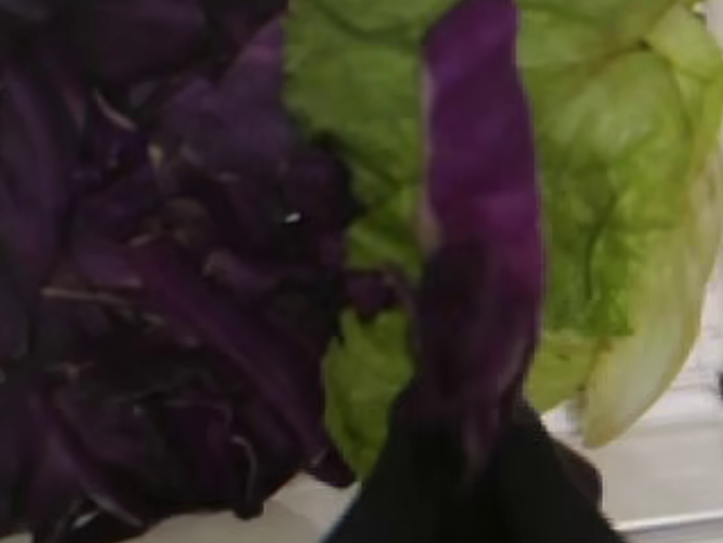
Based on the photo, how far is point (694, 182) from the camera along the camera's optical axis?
0.735ft

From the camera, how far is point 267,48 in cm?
21.9

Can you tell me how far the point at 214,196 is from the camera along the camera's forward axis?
22.0cm

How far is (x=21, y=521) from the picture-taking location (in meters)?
0.232

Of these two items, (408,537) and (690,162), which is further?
(690,162)

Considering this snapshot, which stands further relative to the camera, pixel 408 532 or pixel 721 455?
pixel 721 455

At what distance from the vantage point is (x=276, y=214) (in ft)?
0.728

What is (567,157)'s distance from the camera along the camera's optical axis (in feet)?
0.728

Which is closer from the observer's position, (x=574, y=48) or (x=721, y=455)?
(x=574, y=48)

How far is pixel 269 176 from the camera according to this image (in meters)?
0.222

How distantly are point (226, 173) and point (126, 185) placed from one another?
0.022m

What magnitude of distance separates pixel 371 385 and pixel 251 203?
0.043 m

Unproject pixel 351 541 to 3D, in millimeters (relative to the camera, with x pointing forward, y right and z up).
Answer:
(92, -1, -22)

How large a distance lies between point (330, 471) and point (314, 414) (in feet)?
0.044

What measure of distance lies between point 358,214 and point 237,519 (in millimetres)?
67

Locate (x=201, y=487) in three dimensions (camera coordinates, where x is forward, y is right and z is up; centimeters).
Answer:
(23.3, -3.2, -4.4)

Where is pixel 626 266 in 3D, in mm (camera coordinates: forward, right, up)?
(228, 55, 1)

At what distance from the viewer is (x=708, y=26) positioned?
232 millimetres

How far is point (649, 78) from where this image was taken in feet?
0.728

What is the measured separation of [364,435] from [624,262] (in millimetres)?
64

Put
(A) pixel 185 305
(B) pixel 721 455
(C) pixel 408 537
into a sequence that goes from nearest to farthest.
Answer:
(C) pixel 408 537 < (A) pixel 185 305 < (B) pixel 721 455

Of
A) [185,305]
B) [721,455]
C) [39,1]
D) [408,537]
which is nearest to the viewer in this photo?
[408,537]
